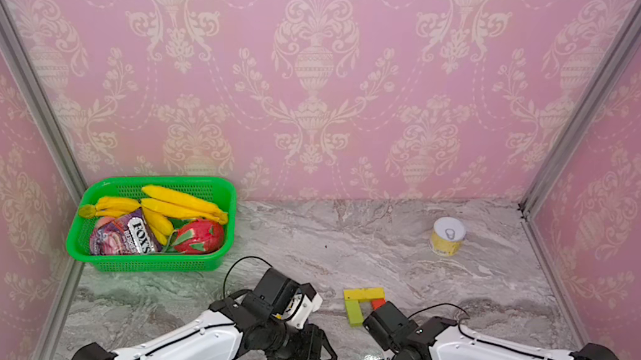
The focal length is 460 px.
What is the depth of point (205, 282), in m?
1.076
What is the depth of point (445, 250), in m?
1.120
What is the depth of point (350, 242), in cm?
115.6
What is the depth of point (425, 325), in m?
0.688
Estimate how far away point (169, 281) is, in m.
1.077
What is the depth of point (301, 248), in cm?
115.1
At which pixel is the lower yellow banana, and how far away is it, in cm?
(161, 229), 111.3 cm
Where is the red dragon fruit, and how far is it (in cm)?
(196, 236), 104.8 cm
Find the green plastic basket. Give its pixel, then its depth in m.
(80, 237), 1.072 m
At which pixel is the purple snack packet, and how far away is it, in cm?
(131, 235), 107.4 cm
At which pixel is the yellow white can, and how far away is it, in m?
(447, 232), 1.099 m
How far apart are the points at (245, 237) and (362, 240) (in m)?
0.297
